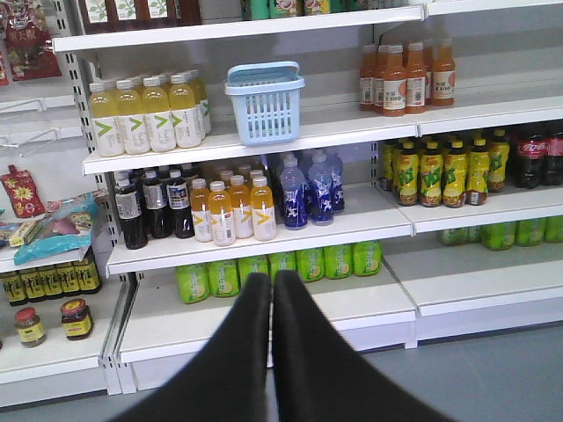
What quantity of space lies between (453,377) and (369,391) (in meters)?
1.379

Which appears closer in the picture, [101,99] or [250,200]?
[101,99]

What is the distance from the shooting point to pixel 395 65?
1.237 m

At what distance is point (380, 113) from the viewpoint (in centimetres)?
133.6

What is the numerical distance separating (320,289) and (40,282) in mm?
951

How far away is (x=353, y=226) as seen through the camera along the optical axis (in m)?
1.308

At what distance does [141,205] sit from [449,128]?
90.3cm

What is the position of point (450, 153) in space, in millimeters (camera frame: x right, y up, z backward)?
(535, 124, -1307)

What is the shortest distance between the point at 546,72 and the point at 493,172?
44.7cm

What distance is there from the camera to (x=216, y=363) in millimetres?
74

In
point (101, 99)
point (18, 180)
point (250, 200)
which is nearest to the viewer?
point (101, 99)

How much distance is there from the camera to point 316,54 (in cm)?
142.1

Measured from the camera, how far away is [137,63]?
1.368m

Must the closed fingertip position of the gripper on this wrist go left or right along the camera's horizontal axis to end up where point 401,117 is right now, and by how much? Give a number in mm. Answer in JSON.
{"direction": "right", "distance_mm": 375}

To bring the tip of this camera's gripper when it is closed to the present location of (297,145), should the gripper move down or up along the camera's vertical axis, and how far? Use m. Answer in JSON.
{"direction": "up", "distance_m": 0.160}

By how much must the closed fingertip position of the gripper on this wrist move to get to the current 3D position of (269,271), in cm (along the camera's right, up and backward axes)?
(-0.7, -22.5, -132.6)

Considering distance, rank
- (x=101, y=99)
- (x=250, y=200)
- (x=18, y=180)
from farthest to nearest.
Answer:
(x=18, y=180) → (x=250, y=200) → (x=101, y=99)

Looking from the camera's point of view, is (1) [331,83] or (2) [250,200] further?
(1) [331,83]

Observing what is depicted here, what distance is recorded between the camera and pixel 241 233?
1.269 m

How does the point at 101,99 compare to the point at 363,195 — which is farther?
the point at 363,195

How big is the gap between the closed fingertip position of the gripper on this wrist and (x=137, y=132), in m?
1.052

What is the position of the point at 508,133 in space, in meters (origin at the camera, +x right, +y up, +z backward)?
(0.776, 0.203, -1.439)

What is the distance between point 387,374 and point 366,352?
103 millimetres

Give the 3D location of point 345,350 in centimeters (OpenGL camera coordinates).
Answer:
(1.3, -2.8, -7.9)

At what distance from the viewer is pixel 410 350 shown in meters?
1.364

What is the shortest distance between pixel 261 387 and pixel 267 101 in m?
1.027

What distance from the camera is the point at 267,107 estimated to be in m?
1.071
